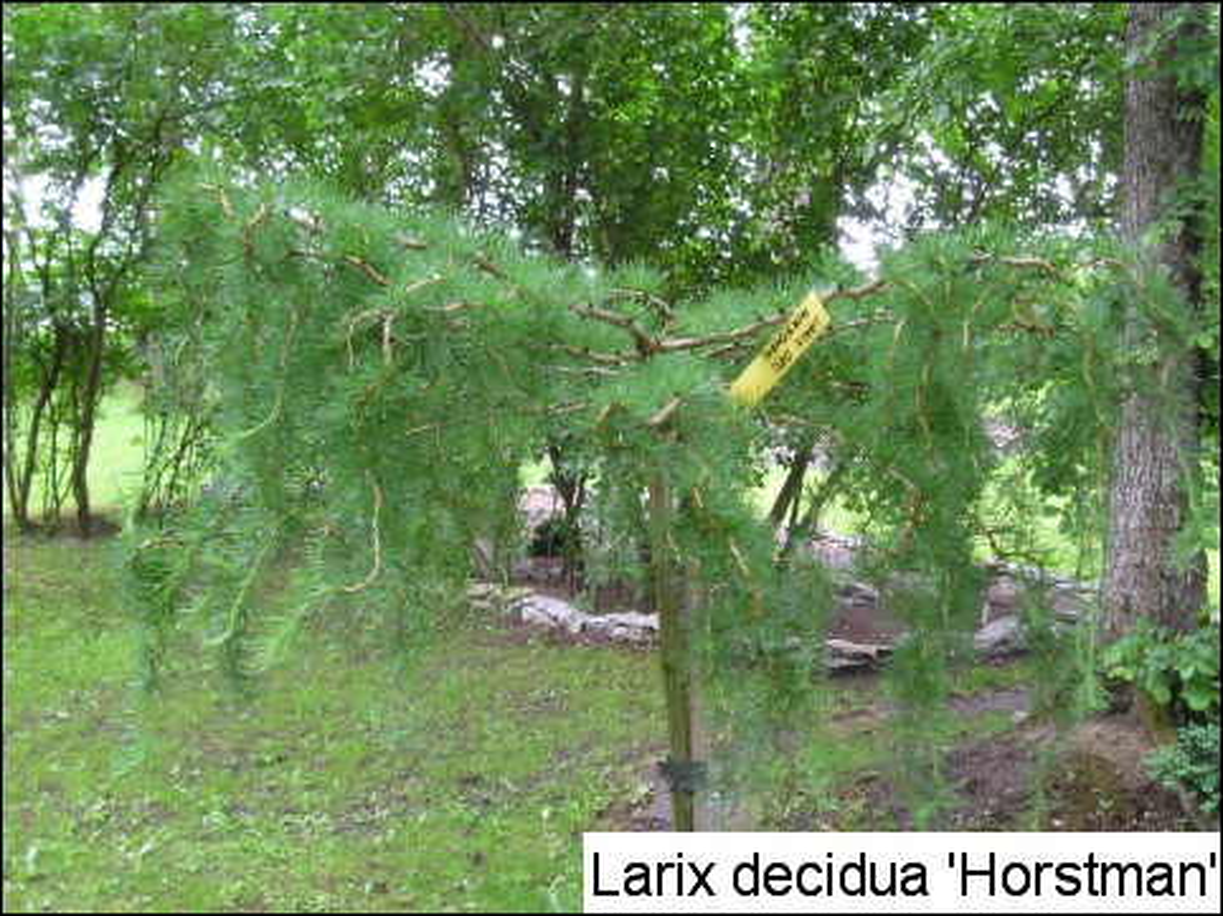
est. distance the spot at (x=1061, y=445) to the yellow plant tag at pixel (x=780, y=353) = 0.34 m
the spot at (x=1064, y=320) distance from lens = 1.79 m
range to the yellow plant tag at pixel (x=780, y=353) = 1.73 m
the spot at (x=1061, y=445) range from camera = 1.87 m
